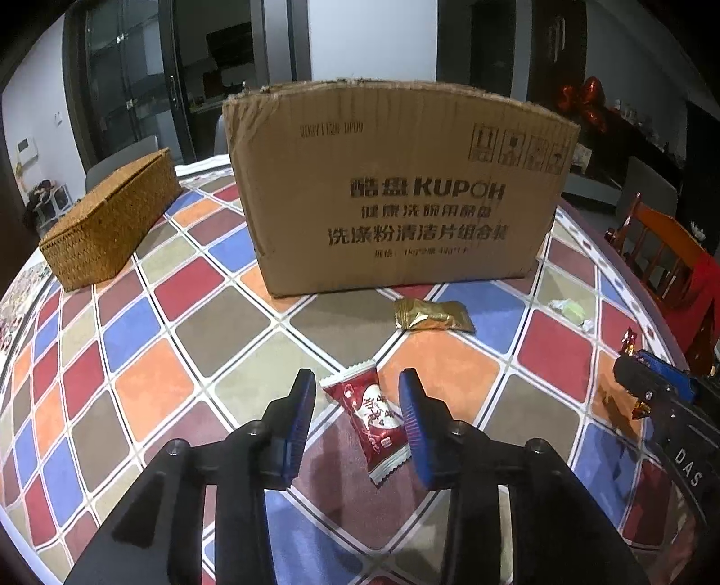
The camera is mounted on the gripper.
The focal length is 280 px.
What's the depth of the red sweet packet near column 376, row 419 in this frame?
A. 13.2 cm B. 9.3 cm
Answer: A.
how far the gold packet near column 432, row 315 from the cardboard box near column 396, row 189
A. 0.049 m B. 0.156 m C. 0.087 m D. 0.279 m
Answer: C.
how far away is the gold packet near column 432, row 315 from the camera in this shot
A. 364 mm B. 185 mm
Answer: B.
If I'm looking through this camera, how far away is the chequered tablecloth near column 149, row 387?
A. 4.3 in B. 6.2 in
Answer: B.
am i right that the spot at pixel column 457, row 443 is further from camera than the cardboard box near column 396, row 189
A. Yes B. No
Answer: B.
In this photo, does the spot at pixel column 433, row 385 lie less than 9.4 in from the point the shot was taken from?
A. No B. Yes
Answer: B.
